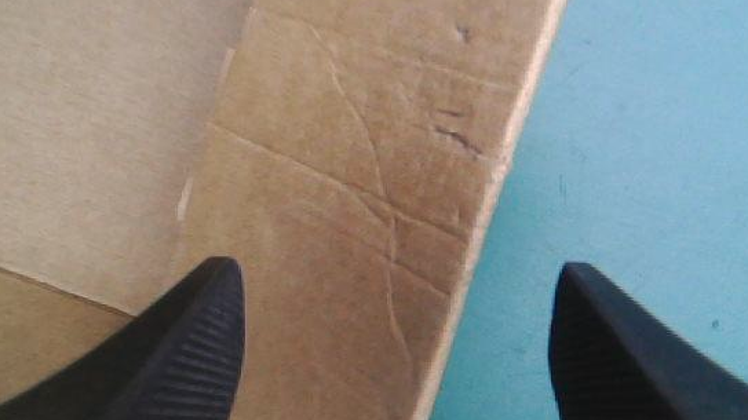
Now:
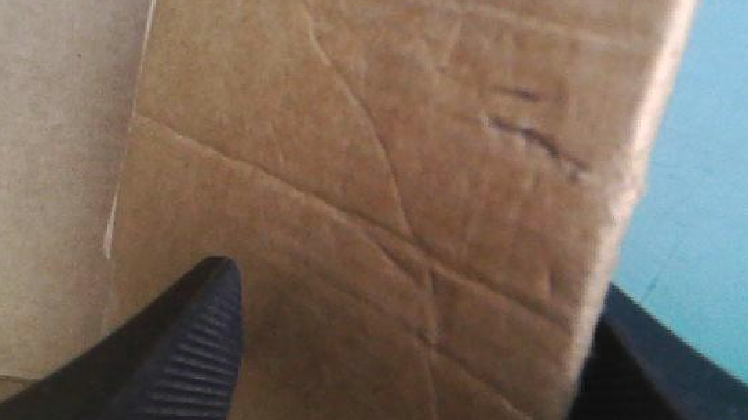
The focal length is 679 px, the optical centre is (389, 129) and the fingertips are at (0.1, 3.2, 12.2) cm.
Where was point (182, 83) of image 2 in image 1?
[245, 104]
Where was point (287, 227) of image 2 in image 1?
[308, 195]
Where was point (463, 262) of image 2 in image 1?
[413, 209]
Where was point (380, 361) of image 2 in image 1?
[360, 272]
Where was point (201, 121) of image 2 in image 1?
[256, 129]
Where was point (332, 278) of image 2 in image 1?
[334, 225]
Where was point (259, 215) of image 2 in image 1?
[290, 188]
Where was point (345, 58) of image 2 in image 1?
[353, 91]
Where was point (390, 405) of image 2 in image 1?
[364, 298]
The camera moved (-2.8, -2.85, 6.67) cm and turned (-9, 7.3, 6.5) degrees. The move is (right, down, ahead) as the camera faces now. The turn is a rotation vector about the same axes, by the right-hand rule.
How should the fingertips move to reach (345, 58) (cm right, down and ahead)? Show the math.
In image 1: (353, 91)
Lens distortion: small
With the camera's turn undone = (353, 91) rotated by (9, -7.3, -6.5) degrees = (253, -10)
Shift in x = 253 − 345 = -92 px
Pixels from centre = 253 − 389 = -136 px
Depth = (focal length × move right − pixels from centre × move ahead) ÷ shift = (679 × (-2.8) − (-136) × 6.67) ÷ (-92) = (-1901.2 − (-907.12)) ÷ (-92) = -994.08 ÷ (-92) = 10.8 cm
Right of the camera = (x − centre x) × depth ÷ focal length = (345 − 389) × 10.8 ÷ 679 = -0.7 cm
Down from the camera = (y − centre y) × depth ÷ focal length = (58 − 129) × 10.8 ÷ 679 = -1.1 cm
From the fingertips = (right, down, depth) − fingertips = (-0.7, -1.1, 10.8) − (0.1, 3.2, 12.2) = (-0.8, -4.3, -1.4) cm
Between the fingers? no
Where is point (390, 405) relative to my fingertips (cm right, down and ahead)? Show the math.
In image 1: (364, 298)
Lens distortion: small
With the camera's turn undone = (364, 298) rotated by (9, -7.3, -6.5) degrees = (291, 196)
Shift in y = 196 − 405 = -209 px
Pixels from centre = 196 − 129 = 67 px
Depth = (focal length × move down − pixels from centre × move ahead) ÷ shift = (679 × (-2.85) − 67 × 6.67) ÷ (-209) = (-1935.15 − 446.89) ÷ (-209) = -2382.04 ÷ (-209) = 11.4 cm
Right of the camera = (x − centre x) × depth ÷ focal length = (390 − 389) × 11.4 ÷ 679 = 0.0 cm
Down from the camera = (y − centre y) × depth ÷ focal length = (405 − 129) × 11.4 ÷ 679 = 4.6 cm
From the fingertips = (right, down, depth) − fingertips = (0.0, 4.6, 11.4) − (0.1, 3.2, 12.2) = (-0.1, 1.4, -0.8) cm
Between the fingers? maybe
